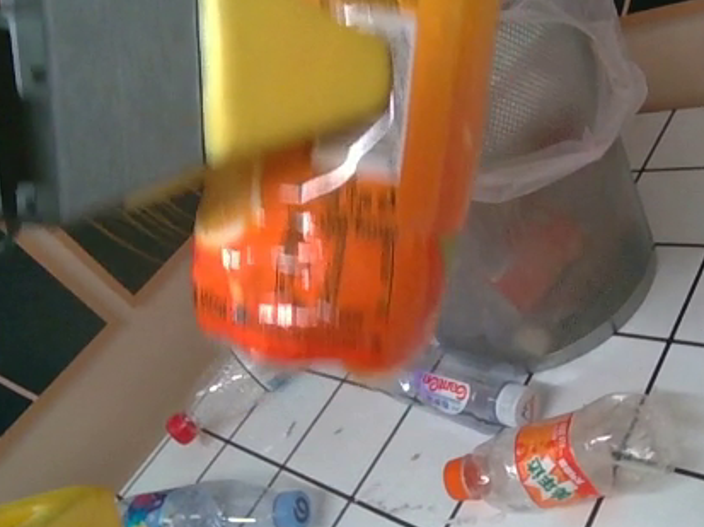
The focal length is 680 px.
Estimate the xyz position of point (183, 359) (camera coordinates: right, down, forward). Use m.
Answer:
(-0.208, 0.119, 0.865)

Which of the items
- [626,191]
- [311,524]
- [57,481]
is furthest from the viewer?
[57,481]

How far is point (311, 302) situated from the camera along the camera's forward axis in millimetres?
147

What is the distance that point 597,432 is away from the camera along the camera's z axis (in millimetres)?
388

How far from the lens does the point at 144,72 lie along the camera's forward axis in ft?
0.408

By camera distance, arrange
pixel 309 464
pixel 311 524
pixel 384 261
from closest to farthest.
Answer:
pixel 384 261 < pixel 311 524 < pixel 309 464

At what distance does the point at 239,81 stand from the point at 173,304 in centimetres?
76.8

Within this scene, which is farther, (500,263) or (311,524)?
(311,524)

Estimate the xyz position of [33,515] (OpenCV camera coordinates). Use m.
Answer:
(-0.037, 0.030, 0.083)

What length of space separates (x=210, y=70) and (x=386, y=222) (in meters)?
0.047

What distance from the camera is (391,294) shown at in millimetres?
149

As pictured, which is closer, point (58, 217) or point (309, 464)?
point (58, 217)

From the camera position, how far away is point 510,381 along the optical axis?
1.618ft

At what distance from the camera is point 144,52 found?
0.405 ft

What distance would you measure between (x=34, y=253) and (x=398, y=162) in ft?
2.334

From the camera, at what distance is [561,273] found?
1.564ft

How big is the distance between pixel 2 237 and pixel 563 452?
616mm

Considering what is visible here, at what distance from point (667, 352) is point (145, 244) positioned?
60.7 centimetres

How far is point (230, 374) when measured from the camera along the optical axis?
0.698 meters

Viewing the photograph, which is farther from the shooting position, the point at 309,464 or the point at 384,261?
the point at 309,464

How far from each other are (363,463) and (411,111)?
1.562ft

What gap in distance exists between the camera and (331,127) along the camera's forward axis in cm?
13.3

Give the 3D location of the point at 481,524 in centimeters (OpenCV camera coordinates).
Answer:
(9.1, 18.3, 46.2)
